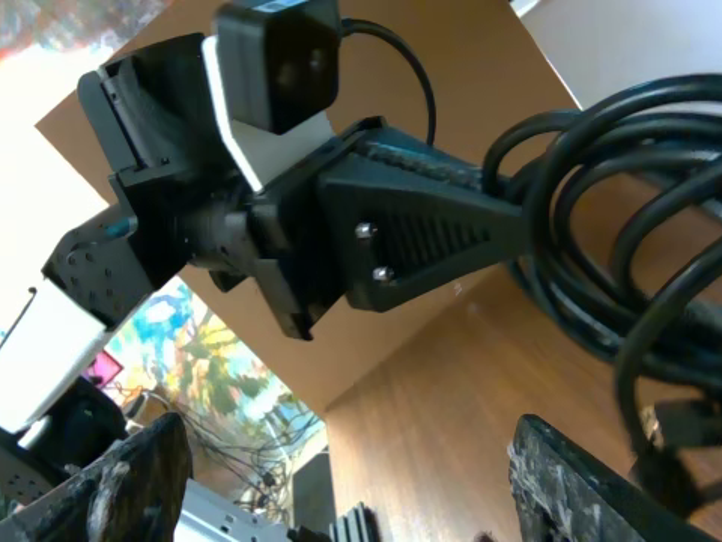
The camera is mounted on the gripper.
From this vantage point, how far off is pixel <516, 104>, in mm? Number only.
956
Measure pixel <439, 366> to pixel <444, 39>, straight line. Report lengths in mm. Number only.
604
I'd like the distance from the camera to pixel <439, 366>. Report lengths in mm. Number only.
880
How far apart are pixel <223, 33> and pixel <285, 246> in real space, point to point, in mm? Number only.
77
Please report the distance between the lens and pixel <602, 386>. Report lengths in mm. Number only.
600
Am I right that pixel <367, 353> is closer to the camera than pixel <223, 33>, or not? Reply YES or NO.
NO.
Need to know how much deeper pixel <444, 39> is than pixel <285, 246>. Report lengths in mm. Number only.
724
